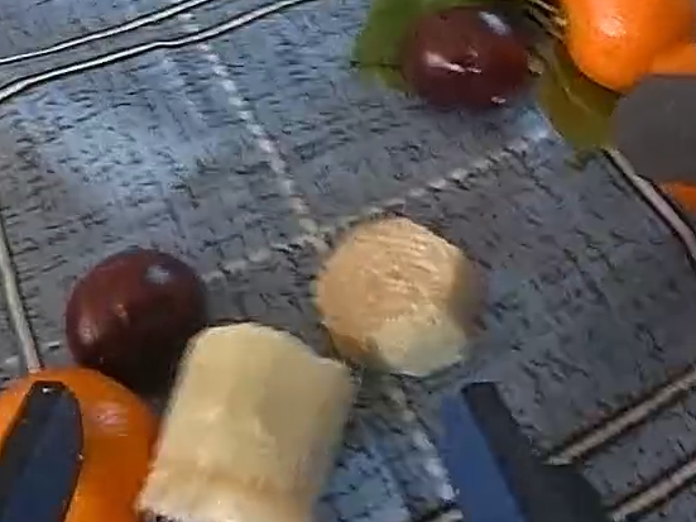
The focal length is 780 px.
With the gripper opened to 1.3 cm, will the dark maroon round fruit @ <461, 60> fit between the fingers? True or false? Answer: False
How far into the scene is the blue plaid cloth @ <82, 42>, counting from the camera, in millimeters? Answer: About 213 mm
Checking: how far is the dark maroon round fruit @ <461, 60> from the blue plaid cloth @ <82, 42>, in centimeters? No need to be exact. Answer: About 11 cm
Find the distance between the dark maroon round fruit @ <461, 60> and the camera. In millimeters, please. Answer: About 169 mm
